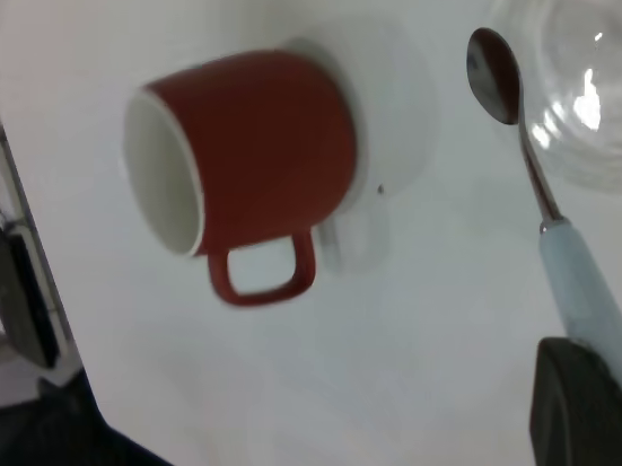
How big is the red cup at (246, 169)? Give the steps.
True size ≈ 12.5 cm
Opposite edges: (210, 62), (289, 298)
Size in the image = √((289 - 210)² + (298 - 62)²) = 249 px
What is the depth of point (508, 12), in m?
0.25
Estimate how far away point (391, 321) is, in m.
0.35
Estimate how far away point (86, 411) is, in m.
1.85
